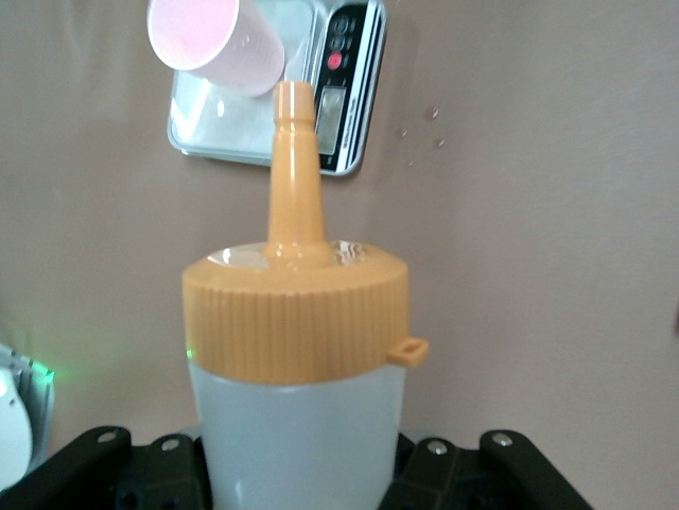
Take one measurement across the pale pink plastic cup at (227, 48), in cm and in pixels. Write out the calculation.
Real size ≈ 10.1 cm
Edge pixels: (153, 48), (282, 48)
Size in pixels = 282 - 153 = 129 px
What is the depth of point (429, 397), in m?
0.344
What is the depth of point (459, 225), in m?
0.333
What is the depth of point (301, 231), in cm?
10.5
